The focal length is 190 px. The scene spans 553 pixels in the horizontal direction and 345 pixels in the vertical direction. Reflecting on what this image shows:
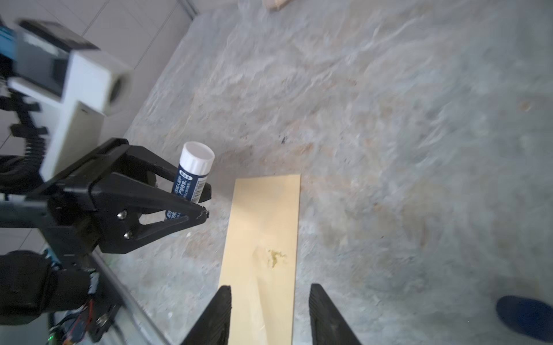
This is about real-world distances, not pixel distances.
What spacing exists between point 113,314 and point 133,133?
425mm

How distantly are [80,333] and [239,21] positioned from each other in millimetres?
712

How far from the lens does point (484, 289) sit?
0.548 feet

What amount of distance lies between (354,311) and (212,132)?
0.362m

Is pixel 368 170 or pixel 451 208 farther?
pixel 368 170

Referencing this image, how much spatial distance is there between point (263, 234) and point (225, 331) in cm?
19.4

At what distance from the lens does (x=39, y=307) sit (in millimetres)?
291

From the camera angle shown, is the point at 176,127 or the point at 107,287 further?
the point at 176,127

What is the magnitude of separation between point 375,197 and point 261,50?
38.2 centimetres

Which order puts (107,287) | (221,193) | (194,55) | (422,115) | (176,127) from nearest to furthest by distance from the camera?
(422,115) < (221,193) < (107,287) < (176,127) < (194,55)

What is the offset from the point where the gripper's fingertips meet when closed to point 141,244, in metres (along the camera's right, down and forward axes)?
(-0.108, -0.003, 0.074)

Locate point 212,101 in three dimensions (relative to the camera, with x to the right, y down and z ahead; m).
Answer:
(-0.124, -0.180, 0.440)

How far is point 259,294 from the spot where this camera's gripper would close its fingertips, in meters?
0.168

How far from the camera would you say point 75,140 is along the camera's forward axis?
13.8 centimetres

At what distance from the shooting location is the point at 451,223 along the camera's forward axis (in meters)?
0.191

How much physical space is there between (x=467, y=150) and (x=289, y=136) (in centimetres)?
21.0

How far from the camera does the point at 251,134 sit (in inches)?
13.79

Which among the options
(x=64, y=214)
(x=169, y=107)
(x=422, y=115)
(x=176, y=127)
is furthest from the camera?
(x=169, y=107)

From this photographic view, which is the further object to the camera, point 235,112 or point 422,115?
point 235,112

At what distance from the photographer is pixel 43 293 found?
0.298 metres

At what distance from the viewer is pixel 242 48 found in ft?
1.525

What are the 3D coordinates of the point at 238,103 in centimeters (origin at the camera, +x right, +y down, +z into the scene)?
(-5.8, -15.9, 39.7)

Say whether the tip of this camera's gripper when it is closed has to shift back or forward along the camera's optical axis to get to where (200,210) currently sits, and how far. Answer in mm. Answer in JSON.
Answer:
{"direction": "forward", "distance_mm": 73}

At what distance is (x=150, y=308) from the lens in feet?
1.017

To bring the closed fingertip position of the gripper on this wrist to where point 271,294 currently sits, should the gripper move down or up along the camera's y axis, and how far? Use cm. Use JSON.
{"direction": "down", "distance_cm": 7.4}

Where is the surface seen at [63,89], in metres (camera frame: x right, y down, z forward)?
(-0.121, -0.055, 0.116)

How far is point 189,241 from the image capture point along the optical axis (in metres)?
0.324
